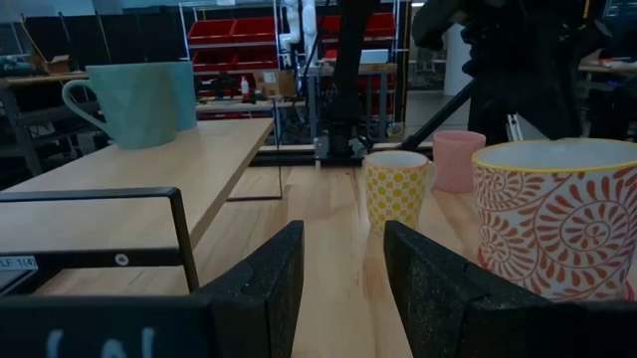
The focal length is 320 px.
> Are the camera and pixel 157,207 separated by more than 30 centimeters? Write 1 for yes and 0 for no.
0
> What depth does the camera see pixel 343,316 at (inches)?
12.1 inches
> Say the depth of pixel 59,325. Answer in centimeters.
3.4 centimeters
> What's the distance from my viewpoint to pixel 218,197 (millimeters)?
261 millimeters
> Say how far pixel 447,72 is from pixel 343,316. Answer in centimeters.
445.5 centimeters
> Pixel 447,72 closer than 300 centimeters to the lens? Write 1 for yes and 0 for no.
0
